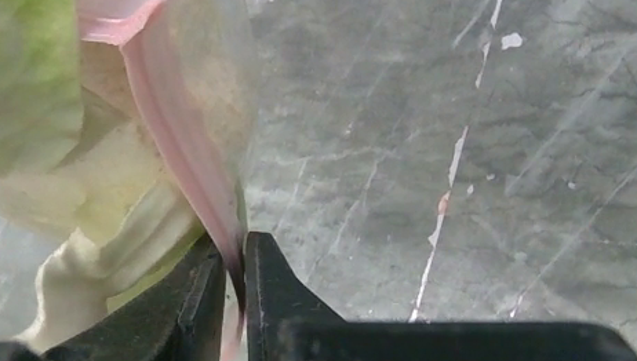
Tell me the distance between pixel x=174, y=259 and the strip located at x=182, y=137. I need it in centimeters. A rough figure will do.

3 cm

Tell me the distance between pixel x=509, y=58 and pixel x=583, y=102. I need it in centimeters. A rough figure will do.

3 cm

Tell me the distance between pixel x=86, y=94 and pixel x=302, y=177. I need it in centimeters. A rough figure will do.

18 cm

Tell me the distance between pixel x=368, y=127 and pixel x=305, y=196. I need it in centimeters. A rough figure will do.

4 cm

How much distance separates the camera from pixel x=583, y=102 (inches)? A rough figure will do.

9 in

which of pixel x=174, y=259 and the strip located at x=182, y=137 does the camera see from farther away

pixel x=174, y=259

